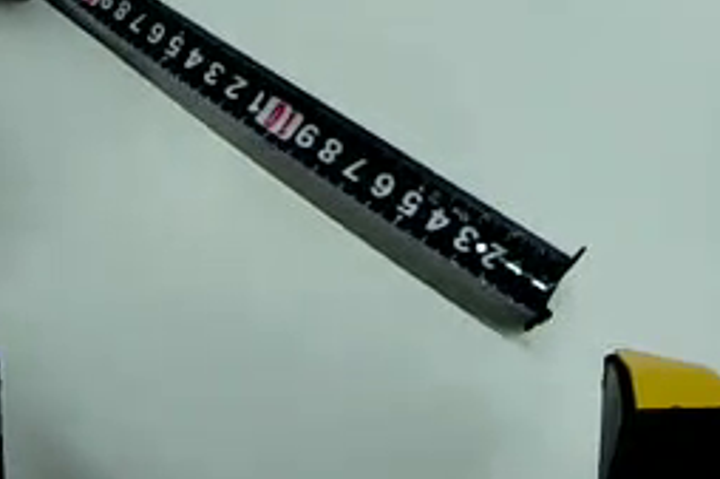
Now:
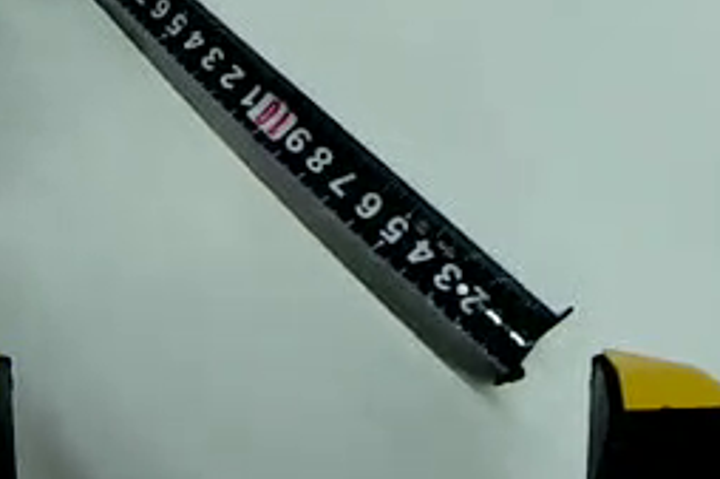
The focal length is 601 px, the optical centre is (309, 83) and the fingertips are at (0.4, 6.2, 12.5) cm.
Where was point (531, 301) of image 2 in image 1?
[546, 249]
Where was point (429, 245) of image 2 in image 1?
[444, 212]
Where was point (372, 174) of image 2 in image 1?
[382, 156]
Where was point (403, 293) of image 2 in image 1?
[427, 260]
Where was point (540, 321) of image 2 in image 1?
[557, 265]
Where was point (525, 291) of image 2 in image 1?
[539, 240]
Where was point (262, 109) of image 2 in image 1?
[268, 112]
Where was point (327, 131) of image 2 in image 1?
[333, 123]
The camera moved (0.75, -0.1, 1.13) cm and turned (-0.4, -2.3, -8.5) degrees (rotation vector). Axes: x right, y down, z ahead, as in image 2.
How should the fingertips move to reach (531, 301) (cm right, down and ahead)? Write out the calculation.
Same point in image 1: (546, 249)
Lens distortion: too large to triangulate
Depth ≈ 14.9 cm
Right of the camera ≈ 6.1 cm
Down from the camera ≈ 6.0 cm
Offset = (right, down, depth) − fingertips = (6.1, 6.0, 14.9) − (0.4, 6.2, 12.5) = (5.7, -0.2, 2.4) cm
Between the fingers? no
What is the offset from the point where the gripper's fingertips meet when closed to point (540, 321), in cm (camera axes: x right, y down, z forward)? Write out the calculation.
Same point in image 1: (557, 265)
Lens distortion: too large to triangulate
Depth ≈ 14.6 cm
Right of the camera ≈ 6.3 cm
Down from the camera ≈ 6.5 cm
Offset = (right, down, depth) − fingertips = (6.3, 6.5, 14.6) − (0.4, 6.2, 12.5) = (5.9, 0.3, 2.1) cm
Between the fingers? no
